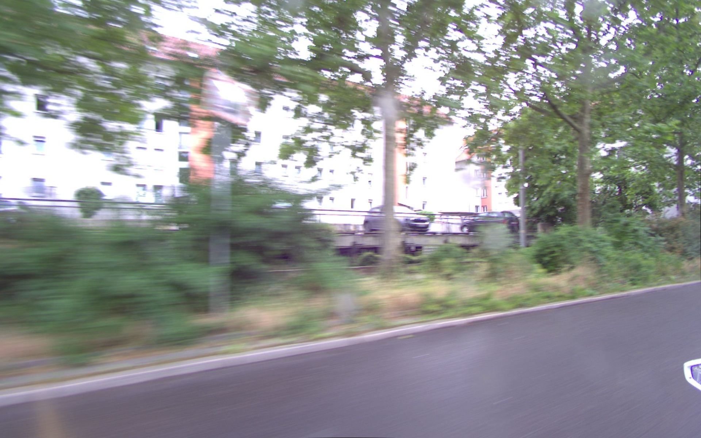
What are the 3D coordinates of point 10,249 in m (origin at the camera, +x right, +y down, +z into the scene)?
(-3.65, 0.29, 3.82)

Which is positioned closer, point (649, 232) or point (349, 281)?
point (349, 281)

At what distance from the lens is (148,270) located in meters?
4.20

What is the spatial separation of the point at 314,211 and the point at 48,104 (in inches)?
243

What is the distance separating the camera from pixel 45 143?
23890 millimetres

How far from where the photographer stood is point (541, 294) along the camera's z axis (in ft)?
23.9

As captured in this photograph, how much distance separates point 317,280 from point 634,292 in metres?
7.74

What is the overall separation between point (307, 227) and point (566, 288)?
569 centimetres

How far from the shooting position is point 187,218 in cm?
527

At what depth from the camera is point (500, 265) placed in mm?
8214

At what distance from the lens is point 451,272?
724cm

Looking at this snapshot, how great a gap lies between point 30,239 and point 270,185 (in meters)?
3.09

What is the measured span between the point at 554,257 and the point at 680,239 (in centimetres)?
694

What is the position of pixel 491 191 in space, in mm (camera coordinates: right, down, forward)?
(20675, -4252, 53558)

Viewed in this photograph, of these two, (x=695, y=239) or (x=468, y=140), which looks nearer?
(x=468, y=140)

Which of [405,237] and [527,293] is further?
[405,237]

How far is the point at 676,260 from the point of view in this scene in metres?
11.6

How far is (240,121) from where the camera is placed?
16.6 feet

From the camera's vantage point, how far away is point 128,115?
7.90 metres

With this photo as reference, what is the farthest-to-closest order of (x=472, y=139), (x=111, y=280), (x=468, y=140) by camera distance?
(x=468, y=140) > (x=472, y=139) > (x=111, y=280)

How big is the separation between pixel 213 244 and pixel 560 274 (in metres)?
7.45

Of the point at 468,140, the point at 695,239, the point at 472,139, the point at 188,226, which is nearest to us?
the point at 188,226

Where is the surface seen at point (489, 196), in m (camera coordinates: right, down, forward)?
(20.38, -3.58, 53.89)
